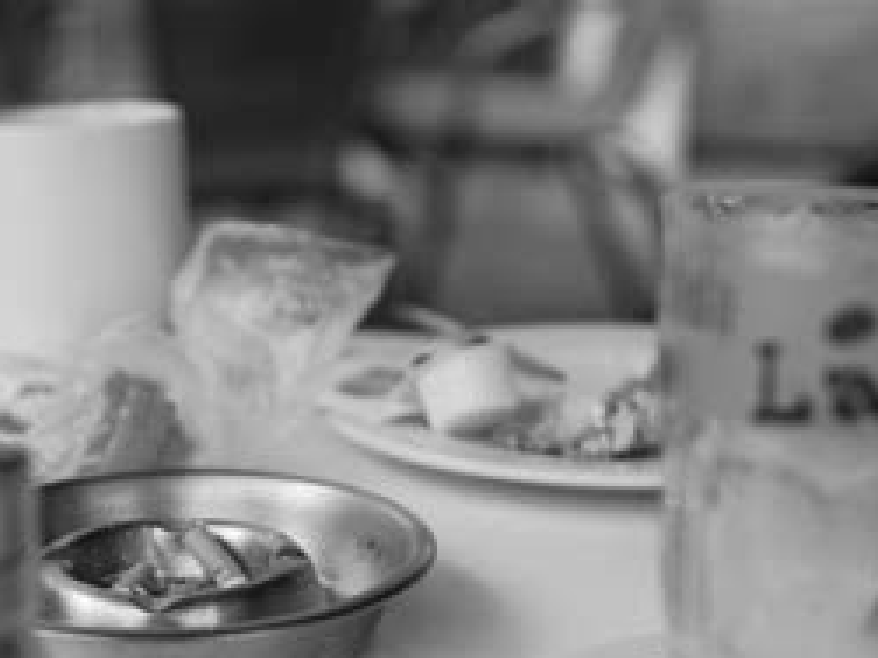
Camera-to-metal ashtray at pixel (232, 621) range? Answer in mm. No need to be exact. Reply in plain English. The metal ashtray at pixel (232, 621) appears at a camera distance of 670 millimeters.
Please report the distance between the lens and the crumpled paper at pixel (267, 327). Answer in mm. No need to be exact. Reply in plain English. The crumpled paper at pixel (267, 327) appears at a camera distance of 880 millimeters.
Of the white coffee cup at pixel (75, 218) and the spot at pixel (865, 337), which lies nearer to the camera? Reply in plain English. In the depth comparison of the white coffee cup at pixel (75, 218) and the spot at pixel (865, 337), the closer one is the spot at pixel (865, 337).
